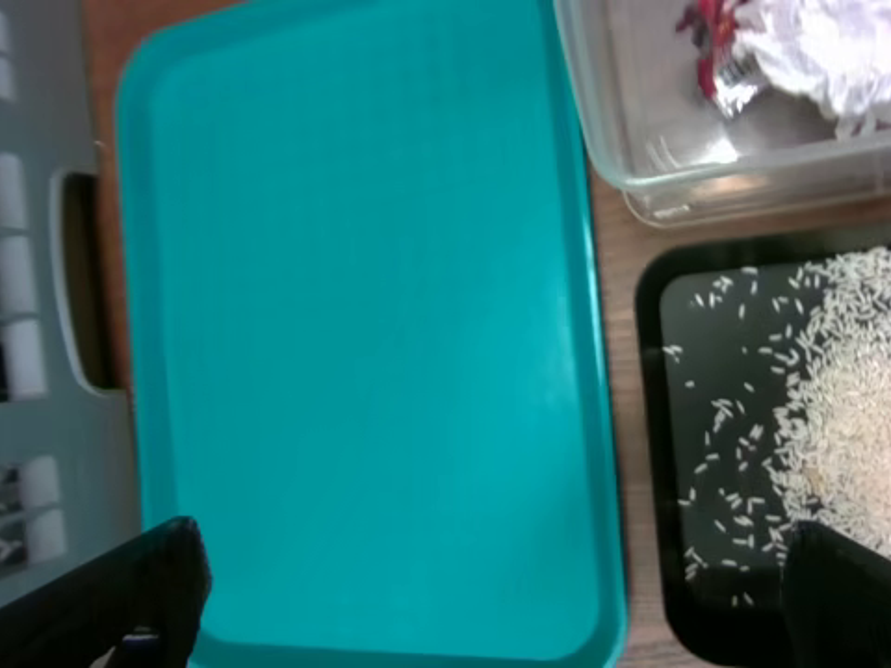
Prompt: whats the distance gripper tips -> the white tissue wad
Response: Approximately 250 mm

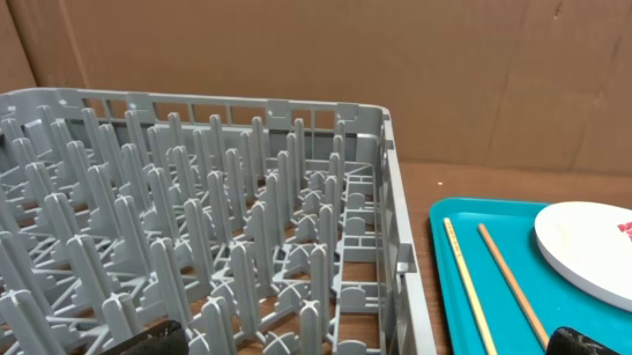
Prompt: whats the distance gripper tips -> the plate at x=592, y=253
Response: Approximately 400 mm

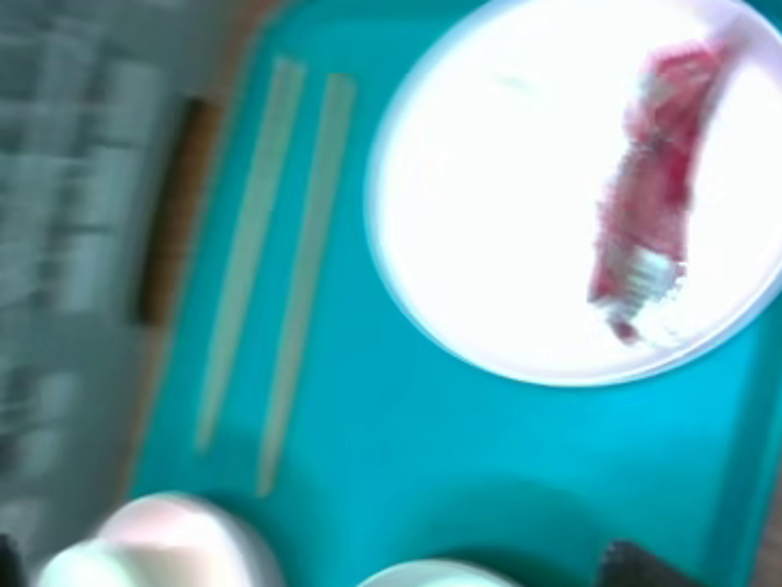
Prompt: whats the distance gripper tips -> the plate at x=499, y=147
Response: Approximately 298 mm

